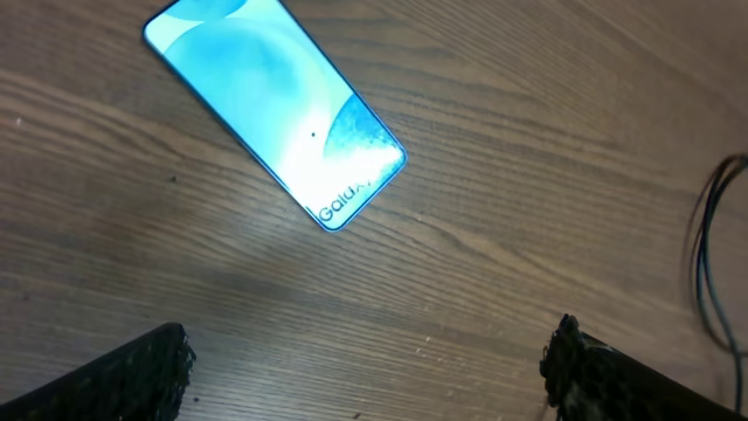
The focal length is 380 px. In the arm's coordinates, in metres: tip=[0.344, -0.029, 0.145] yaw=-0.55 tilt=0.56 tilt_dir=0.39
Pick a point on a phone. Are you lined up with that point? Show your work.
Phone: pixel (235, 46)
Spot straight below the gripper: (287, 261)
Gap right in the image ≈ -0.032 m
Gap up in the image ≈ 0.126 m
Image right, in the arm's axes = (cos(yaw), sin(yaw)) = (cos(-0.55), sin(-0.55)) = (0.853, -0.523)
Image up, in the arm's axes = (-sin(yaw), cos(yaw)) = (0.523, 0.853)
Move = gap right * image right + gap up * image up = -0.032 * (0.853, -0.523) + 0.126 * (0.523, 0.853) = (0.039, 0.124) m
Target = tip + move = (0.344, -0.029) + (0.039, 0.124) = (0.383, 0.095) m
Length of the move = sqrt(0.039^2 + 0.124^2) = 0.130 m
Lined up (within 0.02 m)? 0.130 >= 0.02, so no
